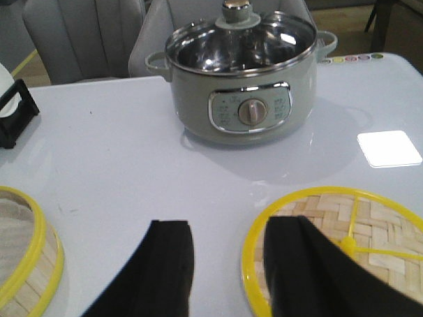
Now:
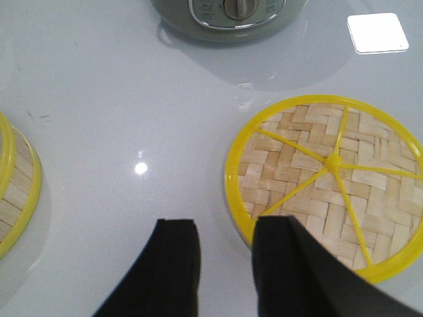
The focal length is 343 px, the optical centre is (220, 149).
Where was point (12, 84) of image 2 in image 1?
[49, 184]
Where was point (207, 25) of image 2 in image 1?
[224, 130]
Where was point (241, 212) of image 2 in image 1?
[258, 298]
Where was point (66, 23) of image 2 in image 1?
[103, 134]
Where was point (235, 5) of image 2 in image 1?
[248, 113]
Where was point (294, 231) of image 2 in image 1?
on the gripper
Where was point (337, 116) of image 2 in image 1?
[348, 204]
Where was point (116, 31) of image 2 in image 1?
[145, 139]
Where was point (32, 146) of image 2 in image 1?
[58, 237]
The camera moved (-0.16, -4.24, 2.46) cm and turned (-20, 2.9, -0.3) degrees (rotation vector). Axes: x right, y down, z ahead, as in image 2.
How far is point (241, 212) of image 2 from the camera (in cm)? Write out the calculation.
In image 1: (258, 298)
Lens distortion: small
With the camera's turn undone = (258, 298) rotated by (20, -2.9, 0.3) degrees = (238, 170)
Disparity in y = 170 − 212 = -42 px
Pixels from centre = 170 − 149 = 21 px
Depth = (focal length × move down − pixels from centre × move ahead) ÷ disparity = (343 × (-4.24) − 21 × 2.46) ÷ (-42) = (-1454.32 − 51.66) ÷ (-42) = -1505.98 ÷ (-42) = 35.9 cm
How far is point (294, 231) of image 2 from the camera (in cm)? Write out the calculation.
In image 1: it moves with the camera, so can't triangulate
Depth ≈ 10.1 cm
